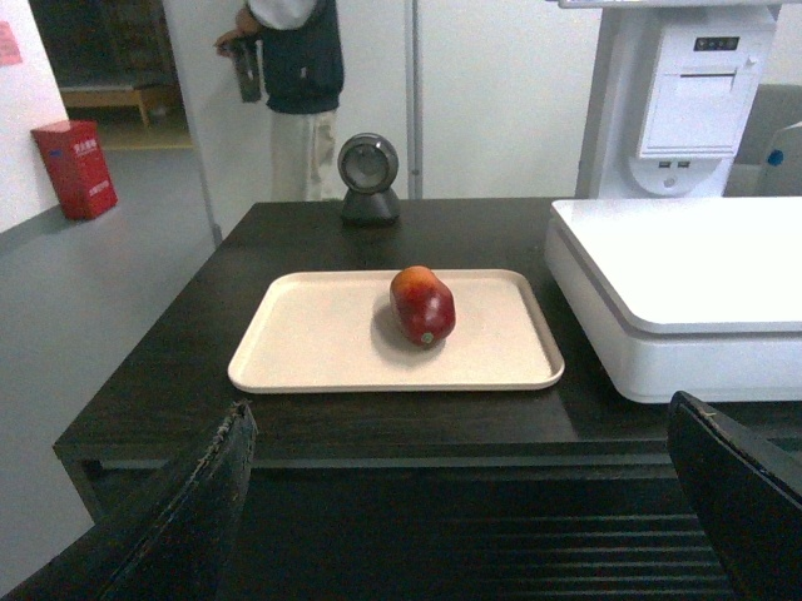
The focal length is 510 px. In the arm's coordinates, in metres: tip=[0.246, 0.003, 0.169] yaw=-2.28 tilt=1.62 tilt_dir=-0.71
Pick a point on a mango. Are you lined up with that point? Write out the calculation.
Mango: pixel (422, 304)
Spot straight below the gripper: below the image
Gap right in the image ≈ 0.001 m
Gap up in the image ≈ 0.345 m
Image right, in the arm's axes = (cos(yaw), sin(yaw)) = (cos(-2.28), sin(-2.28)) = (-0.651, -0.759)
Image up, in the arm's axes = (-sin(yaw), cos(yaw)) = (0.759, -0.651)
Move = gap right × image right + gap up × image up = 0.001 × (-0.651, -0.759) + 0.345 × (0.759, -0.651) = (0.261, -0.225) m
Goal = tip + move = (0.246, 0.003) + (0.261, -0.225) = (0.507, -0.222) m
Length of the move = √(0.261² + (-0.225)²) = 0.345 m
Lined up (within 0.02 m)? 0.345 ≥ 0.02, so no
